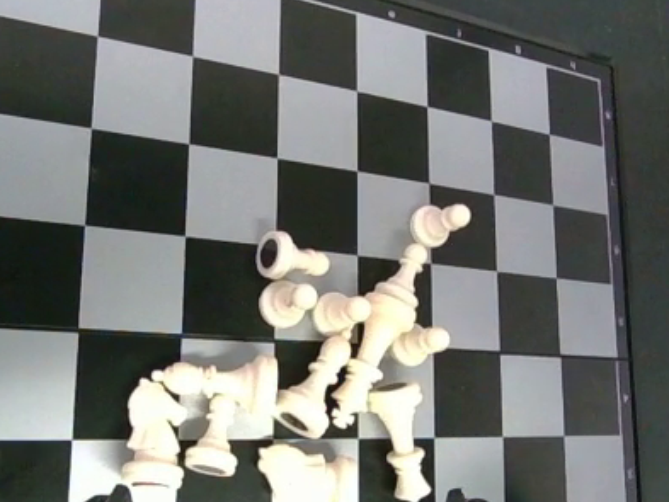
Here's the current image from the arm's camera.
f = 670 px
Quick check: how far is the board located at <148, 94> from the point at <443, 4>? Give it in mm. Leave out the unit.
151
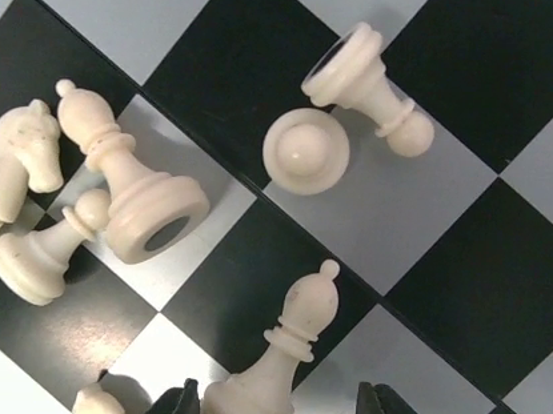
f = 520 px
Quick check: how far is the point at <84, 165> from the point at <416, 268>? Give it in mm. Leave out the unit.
69
